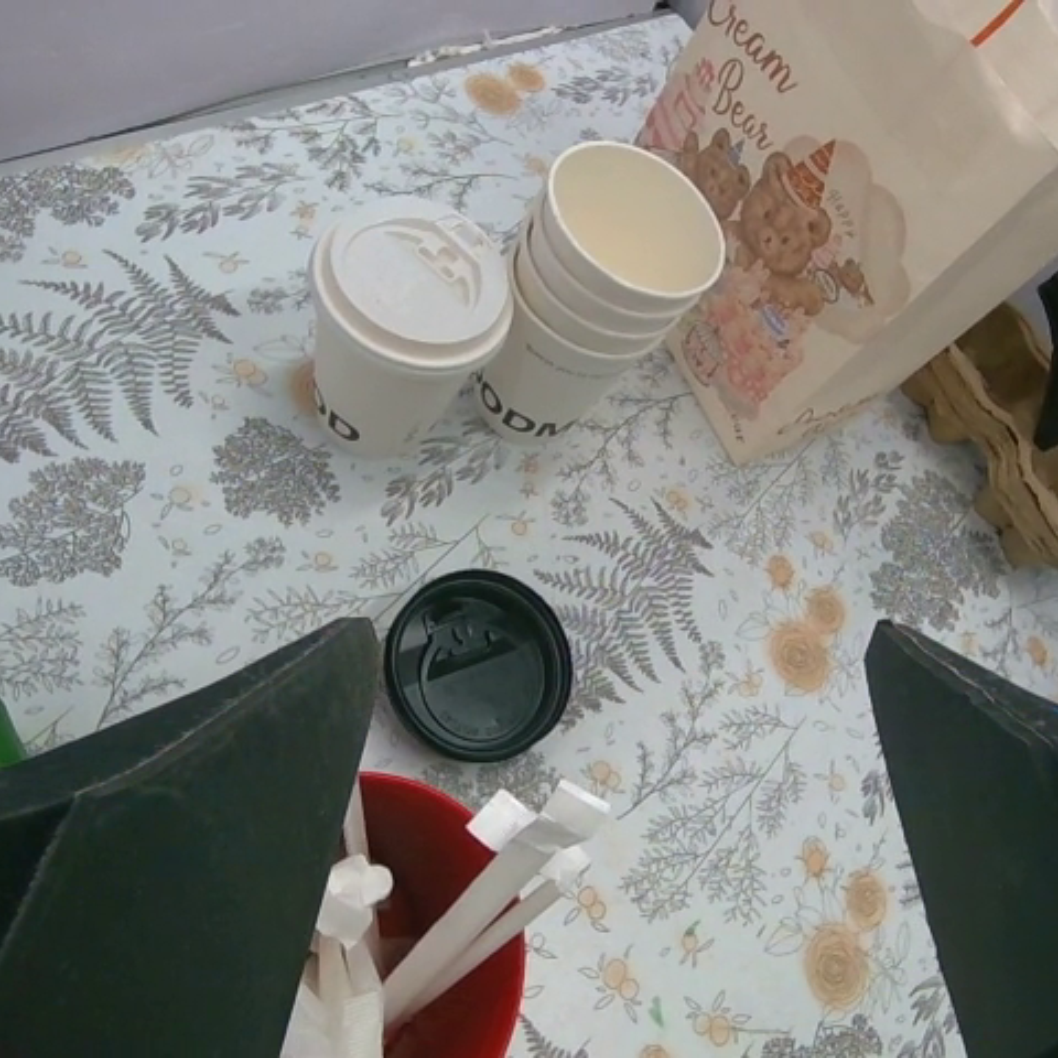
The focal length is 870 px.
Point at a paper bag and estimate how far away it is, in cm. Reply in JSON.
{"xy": [895, 159], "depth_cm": 40.4}
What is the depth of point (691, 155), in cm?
51.2
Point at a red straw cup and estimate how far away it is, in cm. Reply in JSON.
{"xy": [419, 838], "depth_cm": 29.4}
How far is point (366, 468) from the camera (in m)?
0.459
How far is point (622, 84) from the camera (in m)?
0.692
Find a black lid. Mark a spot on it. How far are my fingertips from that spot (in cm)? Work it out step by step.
Where the fingertips would meet: at (622, 641), depth ≈ 14.9 cm
Black lid: at (479, 671), depth ≈ 42.1 cm
Ahead = object depth - fingertip depth = 42.1 - 14.9 = 27.2 cm
Right of the fingertips ≈ -7.2 cm
Down from the fingertips ≈ 4.7 cm
Straight-line distance = √(ahead² + right² + down²) = √(27.2² + (-7.2)² + 4.7²) = 28.5 cm
